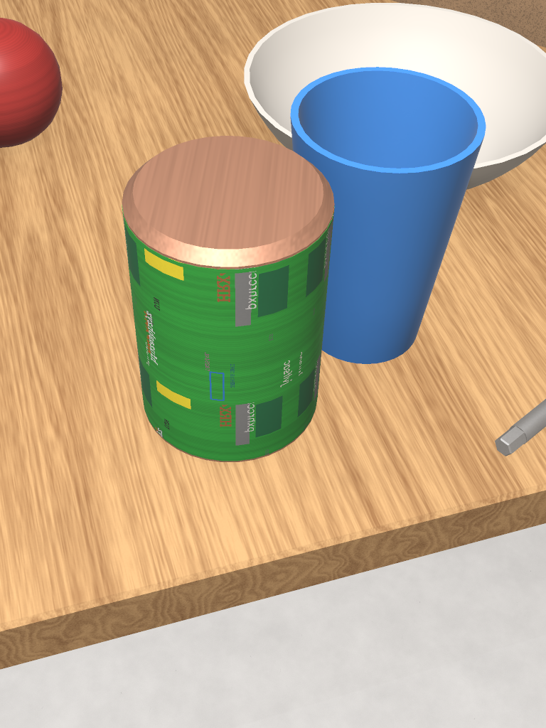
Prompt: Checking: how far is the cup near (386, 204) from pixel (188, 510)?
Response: about 5.5 inches

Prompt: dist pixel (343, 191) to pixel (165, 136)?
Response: about 8.9 inches

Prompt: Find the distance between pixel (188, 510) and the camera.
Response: about 14.6 inches

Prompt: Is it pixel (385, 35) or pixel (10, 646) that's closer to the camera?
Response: pixel (10, 646)

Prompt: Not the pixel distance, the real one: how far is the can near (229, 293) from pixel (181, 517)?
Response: about 3.9 inches

